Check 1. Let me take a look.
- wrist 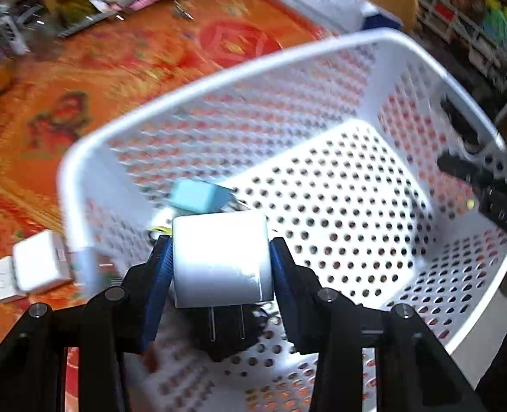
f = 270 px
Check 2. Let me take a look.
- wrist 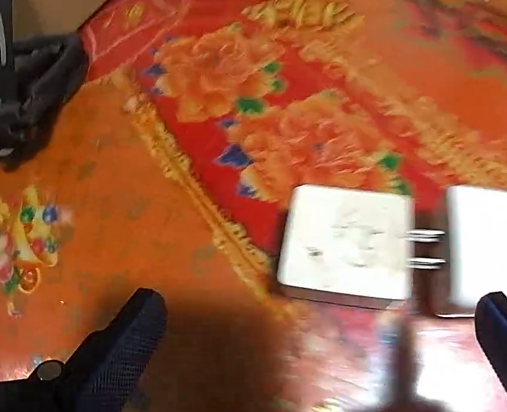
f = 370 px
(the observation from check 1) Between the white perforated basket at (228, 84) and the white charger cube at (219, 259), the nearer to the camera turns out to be the white charger cube.
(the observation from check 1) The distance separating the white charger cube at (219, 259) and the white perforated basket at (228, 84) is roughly 117 mm.
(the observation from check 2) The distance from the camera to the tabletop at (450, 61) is 227 mm.
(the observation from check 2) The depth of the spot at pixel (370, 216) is 148 mm.
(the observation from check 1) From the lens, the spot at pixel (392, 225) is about 252 mm away.
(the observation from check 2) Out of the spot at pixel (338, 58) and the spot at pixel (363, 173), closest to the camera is the spot at pixel (363, 173).
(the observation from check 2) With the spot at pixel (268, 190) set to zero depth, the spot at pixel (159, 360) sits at -35 mm.
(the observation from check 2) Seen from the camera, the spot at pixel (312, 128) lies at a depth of 210 mm.
